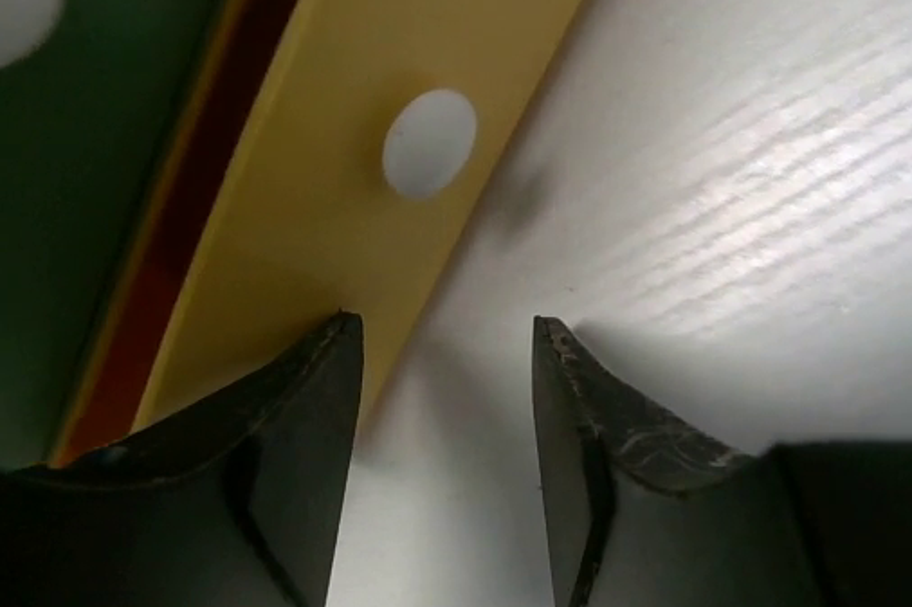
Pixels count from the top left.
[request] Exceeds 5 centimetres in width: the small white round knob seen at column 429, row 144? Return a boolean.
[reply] false
